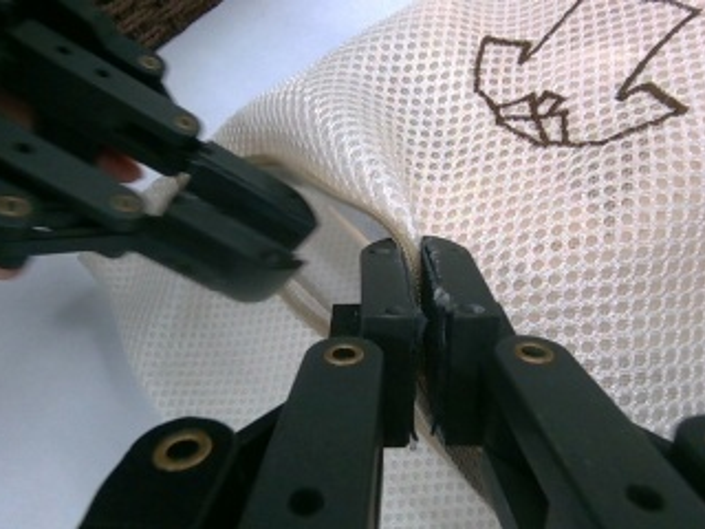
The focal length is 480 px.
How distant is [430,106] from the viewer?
0.148 meters

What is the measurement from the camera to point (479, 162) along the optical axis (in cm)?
14.0

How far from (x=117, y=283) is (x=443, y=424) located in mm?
176

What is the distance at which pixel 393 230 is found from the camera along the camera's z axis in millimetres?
116

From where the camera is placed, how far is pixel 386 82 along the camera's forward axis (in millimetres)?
145

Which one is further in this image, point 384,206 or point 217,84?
point 217,84

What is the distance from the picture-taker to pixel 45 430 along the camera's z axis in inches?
8.04

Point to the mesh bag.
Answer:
(624, 199)

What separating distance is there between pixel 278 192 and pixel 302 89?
3.0 cm

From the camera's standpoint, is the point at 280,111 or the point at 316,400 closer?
the point at 316,400

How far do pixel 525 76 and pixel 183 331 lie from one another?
6.31 inches

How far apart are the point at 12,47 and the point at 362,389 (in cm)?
12.7

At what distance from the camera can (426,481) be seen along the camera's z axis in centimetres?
14.3

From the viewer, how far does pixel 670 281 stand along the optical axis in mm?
120

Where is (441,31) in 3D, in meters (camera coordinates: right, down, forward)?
(0.030, -0.077, 0.156)

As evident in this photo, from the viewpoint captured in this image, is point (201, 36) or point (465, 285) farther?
point (201, 36)

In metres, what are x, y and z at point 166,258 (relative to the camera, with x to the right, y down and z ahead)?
(-0.049, -0.001, 0.130)

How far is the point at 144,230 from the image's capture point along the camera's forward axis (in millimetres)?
122
